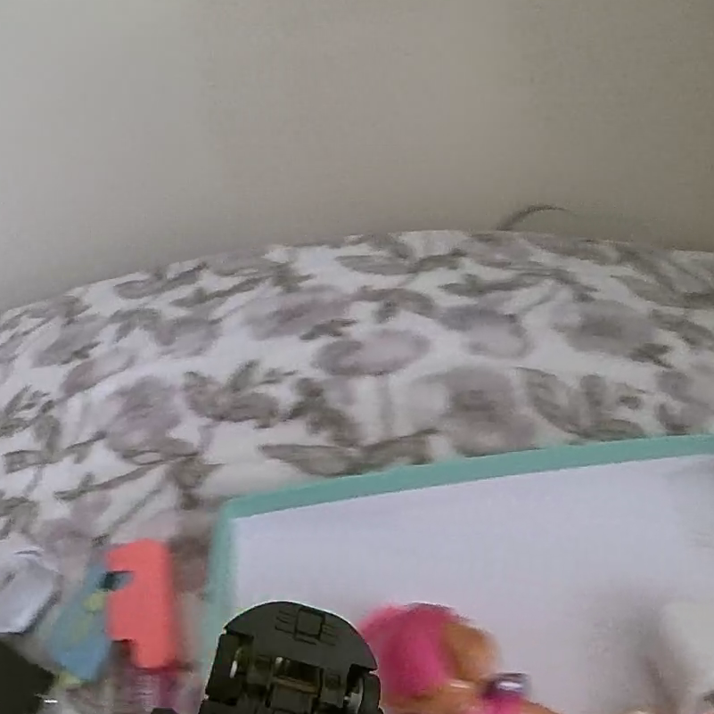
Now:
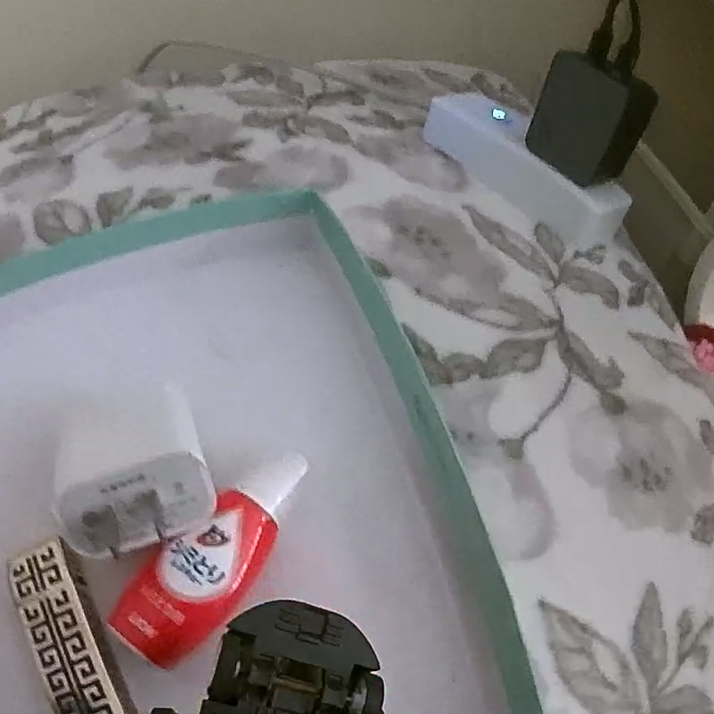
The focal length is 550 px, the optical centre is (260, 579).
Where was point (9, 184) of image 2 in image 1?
[464, 330]
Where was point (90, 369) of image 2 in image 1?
[628, 558]
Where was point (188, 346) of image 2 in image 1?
[692, 552]
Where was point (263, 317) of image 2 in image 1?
out of view
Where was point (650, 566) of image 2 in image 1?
out of view
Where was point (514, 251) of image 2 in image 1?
out of view
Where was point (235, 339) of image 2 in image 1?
out of view
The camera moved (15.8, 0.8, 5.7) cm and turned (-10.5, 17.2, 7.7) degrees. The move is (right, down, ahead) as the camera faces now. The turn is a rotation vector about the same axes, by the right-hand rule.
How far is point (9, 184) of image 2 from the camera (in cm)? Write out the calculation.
In image 1: (464, 330)
Lens distortion: too large to triangulate
Estimated depth ≈ 23.2 cm
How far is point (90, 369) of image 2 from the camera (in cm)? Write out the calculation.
In image 1: (628, 558)
Lens distortion: too large to triangulate
Estimated depth ≈ 18.7 cm
